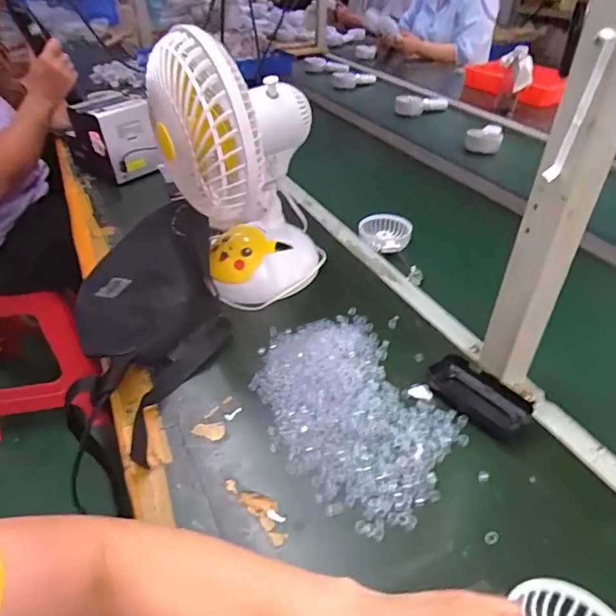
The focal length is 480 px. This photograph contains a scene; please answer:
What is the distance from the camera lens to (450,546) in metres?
0.402

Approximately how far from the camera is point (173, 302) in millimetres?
578

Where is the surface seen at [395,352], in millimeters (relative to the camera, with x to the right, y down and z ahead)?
(106, 54, 583)

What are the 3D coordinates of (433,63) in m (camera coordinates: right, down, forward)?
(0.542, -1.053, 2.062)

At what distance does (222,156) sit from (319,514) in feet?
1.190

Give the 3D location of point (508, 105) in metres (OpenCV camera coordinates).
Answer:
(0.598, -0.603, 1.427)

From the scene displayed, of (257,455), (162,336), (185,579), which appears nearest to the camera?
(185,579)

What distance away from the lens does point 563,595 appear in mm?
352

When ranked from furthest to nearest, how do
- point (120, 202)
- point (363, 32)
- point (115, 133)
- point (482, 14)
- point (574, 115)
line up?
point (363, 32)
point (482, 14)
point (120, 202)
point (115, 133)
point (574, 115)

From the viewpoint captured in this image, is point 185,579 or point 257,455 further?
point 257,455

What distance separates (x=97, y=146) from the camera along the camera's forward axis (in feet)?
3.143

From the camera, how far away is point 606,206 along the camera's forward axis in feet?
3.463

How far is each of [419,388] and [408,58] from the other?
1862 millimetres

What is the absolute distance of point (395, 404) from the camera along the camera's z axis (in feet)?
1.695

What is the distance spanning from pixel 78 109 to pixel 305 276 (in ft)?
2.079

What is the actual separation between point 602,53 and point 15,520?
532 mm

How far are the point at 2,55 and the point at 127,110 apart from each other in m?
0.755

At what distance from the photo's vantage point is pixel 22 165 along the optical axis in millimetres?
1068

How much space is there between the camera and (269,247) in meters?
0.661

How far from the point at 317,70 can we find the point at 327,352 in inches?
63.30

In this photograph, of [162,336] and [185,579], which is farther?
[162,336]

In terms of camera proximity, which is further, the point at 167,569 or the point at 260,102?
the point at 260,102

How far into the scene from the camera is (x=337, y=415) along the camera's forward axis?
500 mm
